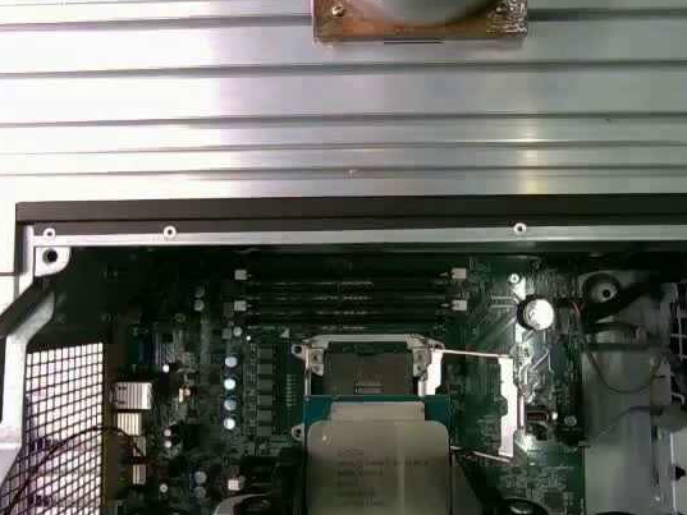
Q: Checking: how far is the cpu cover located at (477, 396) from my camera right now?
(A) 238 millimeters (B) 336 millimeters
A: B
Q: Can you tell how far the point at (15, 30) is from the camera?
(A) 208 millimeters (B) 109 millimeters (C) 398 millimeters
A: C
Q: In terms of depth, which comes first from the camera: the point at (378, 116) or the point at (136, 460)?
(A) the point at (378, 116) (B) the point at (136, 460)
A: B
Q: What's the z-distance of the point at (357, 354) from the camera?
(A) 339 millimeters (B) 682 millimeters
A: A
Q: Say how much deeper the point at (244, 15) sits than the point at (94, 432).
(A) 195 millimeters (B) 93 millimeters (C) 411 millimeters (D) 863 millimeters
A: B
